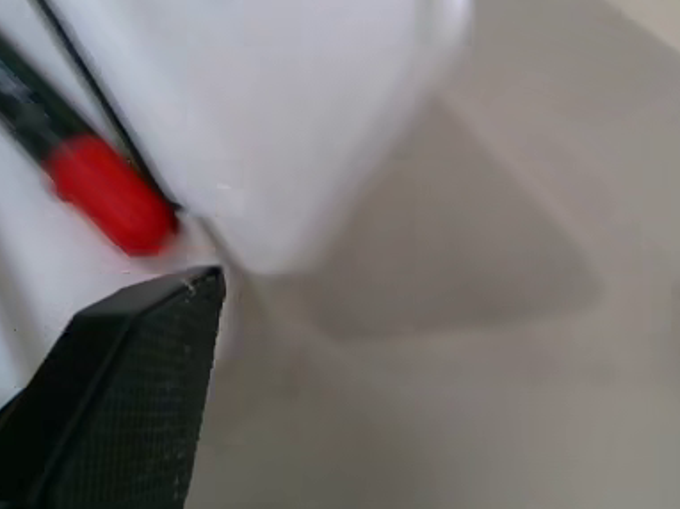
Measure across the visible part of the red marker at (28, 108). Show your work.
Physical size ≈ 1.7 cm
Edge pixels: (8, 129), (52, 85)
Apparent size = sqrt((52 - 8)^2 + (129 - 85)^2) = 62 px
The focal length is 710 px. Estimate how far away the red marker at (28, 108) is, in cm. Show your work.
Depth = focal length * physical size / apparent size = 710 * 1.7 / 62 = 19.5 cm
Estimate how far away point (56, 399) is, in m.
0.063
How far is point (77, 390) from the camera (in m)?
0.064
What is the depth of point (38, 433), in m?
0.060
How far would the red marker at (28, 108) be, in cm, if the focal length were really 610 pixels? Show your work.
Depth = focal length * physical size / apparent size = 610 * 1.7 / 62 = 16.7 cm
